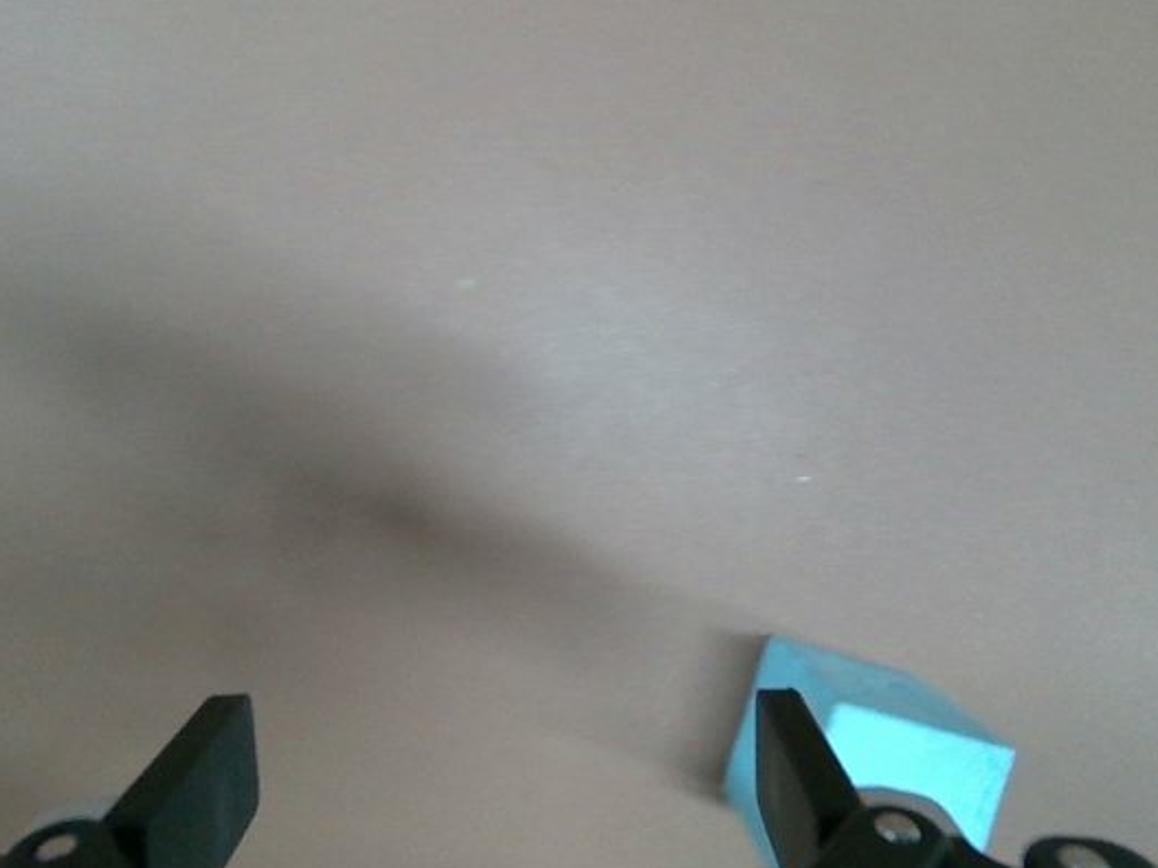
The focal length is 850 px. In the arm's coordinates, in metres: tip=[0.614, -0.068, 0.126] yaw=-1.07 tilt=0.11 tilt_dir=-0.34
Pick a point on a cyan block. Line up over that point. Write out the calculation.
Cyan block: at (897, 735)
Spot straight below the gripper: (496, 551)
Offset right in the picture: about 0.114 m
Offset up in the picture: about -0.044 m
Picture right, in the arm's axes = (cos(yaw), sin(yaw)) = (cos(-1.07), sin(-1.07)) = (0.480, -0.877)
Picture up, in the arm's axes = (-sin(yaw), cos(yaw)) = (0.877, 0.480)
Move = offset right * picture right + offset up * picture up = 0.114 * (0.480, -0.877) + (-0.044) * (0.877, 0.480) = (0.016, -0.121) m
Goal = tip + move = (0.614, -0.068) + (0.016, -0.121) = (0.630, -0.189) m
Length of the move = sqrt(0.016^2 + (-0.121)^2) = 0.122 m
Lined up already (within 0.02 m)? 0.122 >= 0.02, so no
